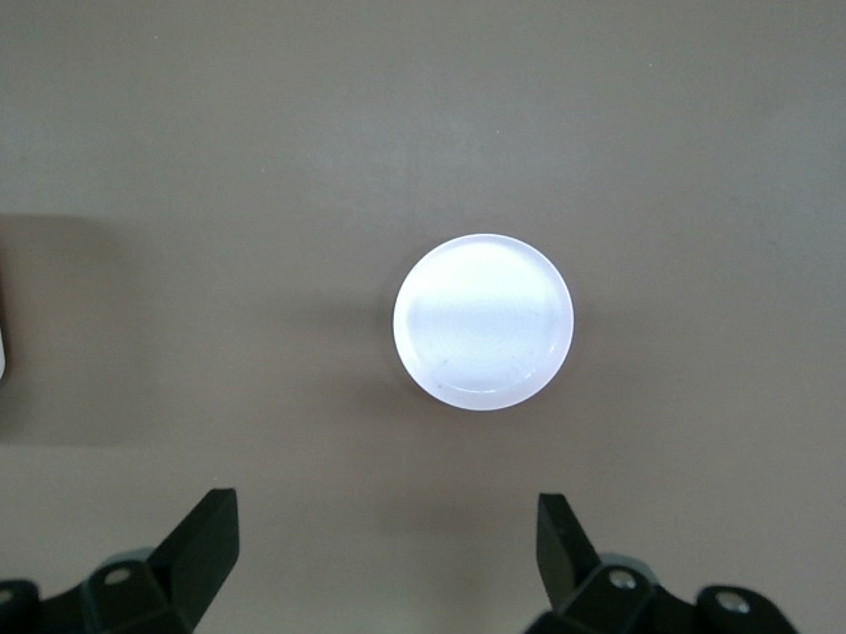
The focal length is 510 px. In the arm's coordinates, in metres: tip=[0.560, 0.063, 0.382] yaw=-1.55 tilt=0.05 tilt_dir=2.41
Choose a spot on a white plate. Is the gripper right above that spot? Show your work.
White plate: pixel (483, 311)
Spot straight below the gripper: (424, 321)
Error right in the picture ≈ 0.061 m
Error up in the picture ≈ 0.011 m
Picture right, in the arm's axes = (cos(yaw), sin(yaw)) = (cos(-1.55), sin(-1.55)) = (0.021, -1.000)
Picture up, in the arm's axes = (-sin(yaw), cos(yaw)) = (1.000, 0.021)
Move = error right · picture right + error up · picture up = 0.061 · (0.021, -1.000) + 0.011 · (1.000, 0.021) = (0.012, -0.061) m
Goal = tip + move = (0.560, 0.063) + (0.012, -0.061) = (0.572, 0.002) m
Length of the move = √(0.012² + (-0.061)²) = 0.062 m
Lined up (within 0.02 m)? 0.062 ≥ 0.02, so no
